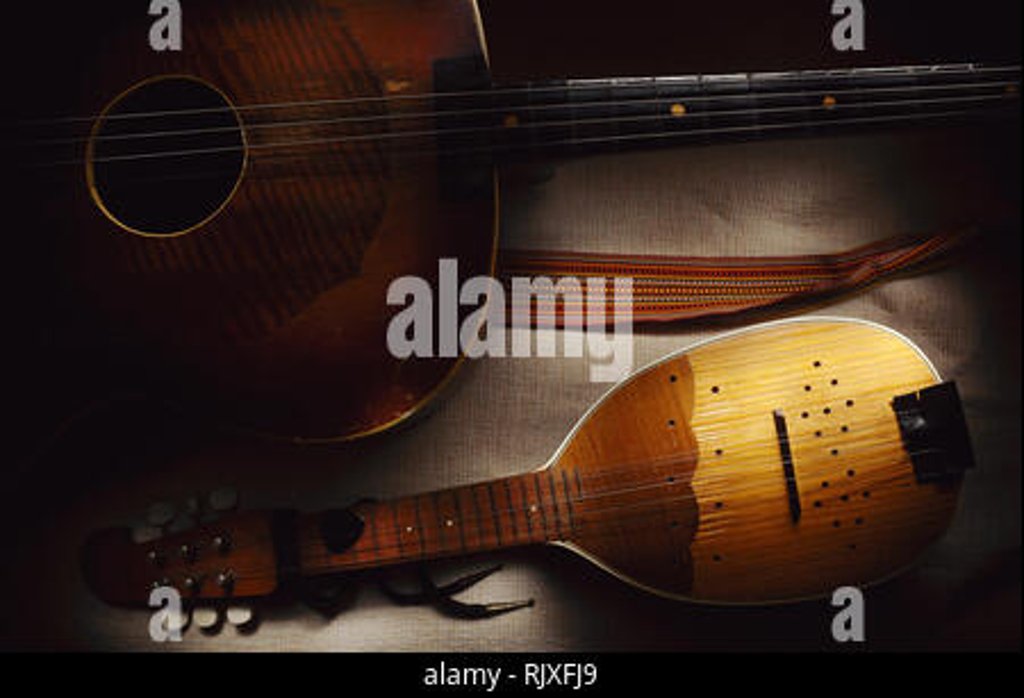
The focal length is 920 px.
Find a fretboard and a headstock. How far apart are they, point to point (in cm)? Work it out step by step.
Fretboard: at (451, 524), depth ≈ 57.4 cm
Headstock: at (185, 558), depth ≈ 56.4 cm
Difference in the image plane ≈ 16.5 cm
Depth difference = 57.4 - 56.4 = 1.0 cm
Total distance = sqrt(difference in the image plane^2 + depth difference^2) = sqrt(16.5^2 + 1.0^2) = 16.5 cm
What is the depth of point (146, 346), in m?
0.560
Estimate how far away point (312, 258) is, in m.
0.559
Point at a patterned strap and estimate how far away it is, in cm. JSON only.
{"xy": [708, 280], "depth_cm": 63.1}
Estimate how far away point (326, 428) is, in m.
0.579
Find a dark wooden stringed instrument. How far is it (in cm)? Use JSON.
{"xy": [649, 483], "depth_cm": 57.8}
